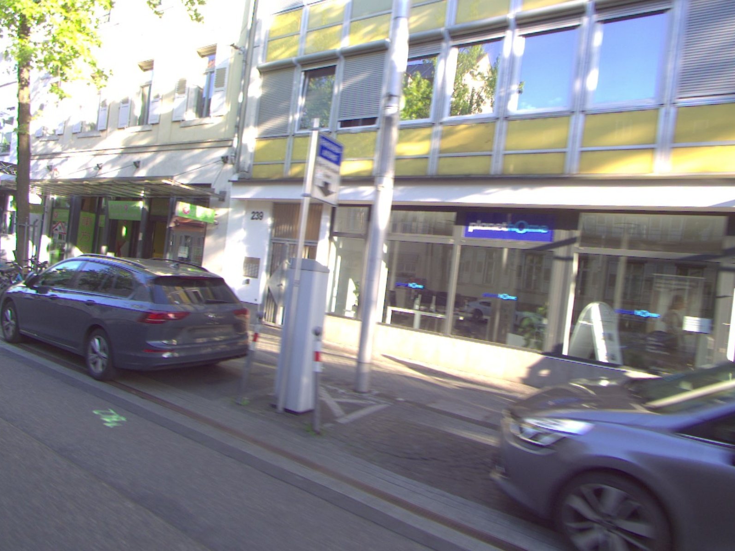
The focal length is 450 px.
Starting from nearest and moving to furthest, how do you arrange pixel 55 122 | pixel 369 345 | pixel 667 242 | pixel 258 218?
pixel 369 345
pixel 667 242
pixel 258 218
pixel 55 122

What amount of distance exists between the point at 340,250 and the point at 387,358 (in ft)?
10.1

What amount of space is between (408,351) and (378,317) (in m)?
3.08

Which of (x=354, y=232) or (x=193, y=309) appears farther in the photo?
(x=354, y=232)

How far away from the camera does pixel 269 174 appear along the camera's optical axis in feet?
37.9

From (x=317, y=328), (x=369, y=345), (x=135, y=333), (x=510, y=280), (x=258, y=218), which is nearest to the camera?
(x=317, y=328)

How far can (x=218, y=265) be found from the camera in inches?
484

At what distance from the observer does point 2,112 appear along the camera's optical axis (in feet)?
64.2

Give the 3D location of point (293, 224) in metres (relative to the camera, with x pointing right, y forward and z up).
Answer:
(-1.99, 12.30, 1.32)

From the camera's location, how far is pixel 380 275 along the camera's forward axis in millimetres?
6243

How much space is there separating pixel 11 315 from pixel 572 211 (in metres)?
9.18

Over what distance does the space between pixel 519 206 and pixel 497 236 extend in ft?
2.29

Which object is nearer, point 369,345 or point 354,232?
point 369,345

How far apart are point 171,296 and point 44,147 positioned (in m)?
17.3

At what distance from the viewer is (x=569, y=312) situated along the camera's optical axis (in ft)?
25.1

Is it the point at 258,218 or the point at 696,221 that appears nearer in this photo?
the point at 696,221

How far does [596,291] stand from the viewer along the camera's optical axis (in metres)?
12.7

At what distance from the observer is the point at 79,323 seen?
226 inches

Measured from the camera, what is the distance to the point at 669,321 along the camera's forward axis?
8844 mm

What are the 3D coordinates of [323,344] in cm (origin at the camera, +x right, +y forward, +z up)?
(-45, 466, -68)

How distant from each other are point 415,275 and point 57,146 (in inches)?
574

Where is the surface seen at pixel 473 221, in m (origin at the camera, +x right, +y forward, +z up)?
(2.05, 8.70, 1.00)

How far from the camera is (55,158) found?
17.5 meters
